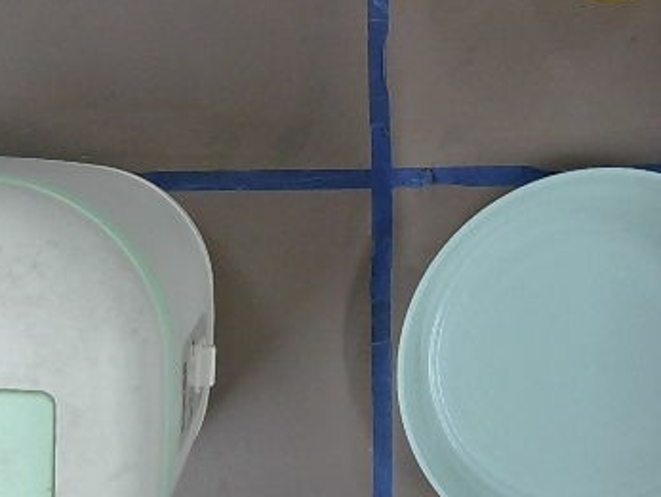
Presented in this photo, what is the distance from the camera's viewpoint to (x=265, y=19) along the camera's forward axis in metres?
0.430

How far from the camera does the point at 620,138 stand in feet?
1.418

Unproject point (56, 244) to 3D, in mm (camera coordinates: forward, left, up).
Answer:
(271, 83, 1)

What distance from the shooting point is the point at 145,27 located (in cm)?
43.3

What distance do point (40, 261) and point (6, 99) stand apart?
203 millimetres

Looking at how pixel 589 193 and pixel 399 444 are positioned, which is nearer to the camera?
pixel 589 193

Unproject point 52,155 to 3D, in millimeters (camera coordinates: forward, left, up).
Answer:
(444, 138, 47)

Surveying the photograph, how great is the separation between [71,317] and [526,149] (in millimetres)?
252

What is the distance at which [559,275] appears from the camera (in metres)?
0.435

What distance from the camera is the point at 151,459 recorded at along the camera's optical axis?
288 millimetres

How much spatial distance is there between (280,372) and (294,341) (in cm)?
1.8

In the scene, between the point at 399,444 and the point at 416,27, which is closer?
the point at 416,27

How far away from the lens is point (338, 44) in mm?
431

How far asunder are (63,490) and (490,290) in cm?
23.3

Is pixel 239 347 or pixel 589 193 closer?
pixel 589 193

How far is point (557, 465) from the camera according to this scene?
450 mm

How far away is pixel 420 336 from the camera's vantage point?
43.0cm

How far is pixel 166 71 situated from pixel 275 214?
0.289ft

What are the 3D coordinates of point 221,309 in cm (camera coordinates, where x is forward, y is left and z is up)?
(45.3, 5.5, -3.1)

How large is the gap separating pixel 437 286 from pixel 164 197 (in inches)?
5.35

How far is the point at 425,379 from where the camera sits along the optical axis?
435 mm
